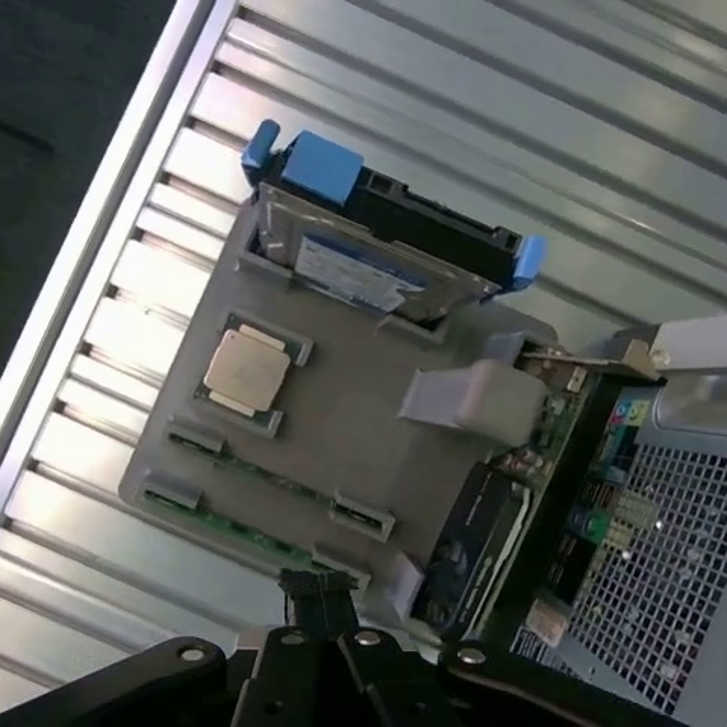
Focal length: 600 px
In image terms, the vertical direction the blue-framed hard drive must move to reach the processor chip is down.
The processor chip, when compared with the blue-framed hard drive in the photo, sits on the left.
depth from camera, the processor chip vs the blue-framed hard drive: farther
